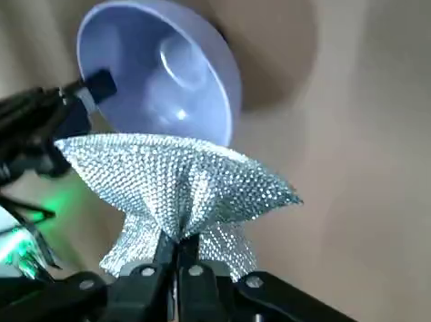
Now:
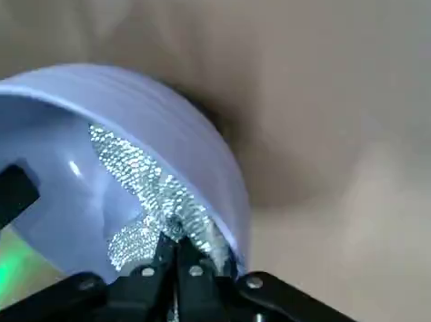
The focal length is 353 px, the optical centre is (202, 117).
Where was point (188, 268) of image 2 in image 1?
on the gripper
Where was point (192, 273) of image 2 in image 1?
on the gripper
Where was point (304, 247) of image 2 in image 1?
[277, 135]
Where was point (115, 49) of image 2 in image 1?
out of view
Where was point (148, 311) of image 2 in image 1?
on the gripper
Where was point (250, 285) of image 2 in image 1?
on the gripper
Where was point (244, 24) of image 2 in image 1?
out of view
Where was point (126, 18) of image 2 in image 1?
out of view
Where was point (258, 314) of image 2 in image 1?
on the gripper
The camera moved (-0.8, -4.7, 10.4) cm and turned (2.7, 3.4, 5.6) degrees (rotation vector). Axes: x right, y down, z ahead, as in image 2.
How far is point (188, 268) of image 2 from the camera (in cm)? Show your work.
In image 1: it moves with the camera, so can't triangulate
Estimated depth ≈ 11.0 cm
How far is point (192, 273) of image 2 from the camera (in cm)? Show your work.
In image 1: it moves with the camera, so can't triangulate
Estimated depth ≈ 10.6 cm
